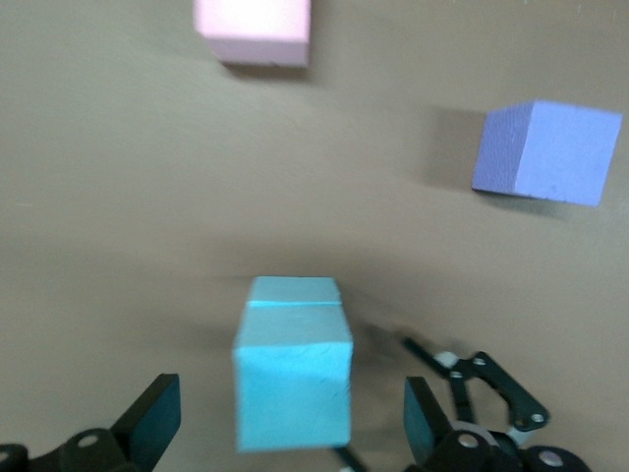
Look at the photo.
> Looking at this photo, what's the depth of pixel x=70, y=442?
0.103 metres, roughly.
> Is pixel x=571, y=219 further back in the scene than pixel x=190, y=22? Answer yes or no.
yes
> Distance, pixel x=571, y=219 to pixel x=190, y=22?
~0.333 metres
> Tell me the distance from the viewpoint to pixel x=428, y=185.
0.300 metres from the camera.
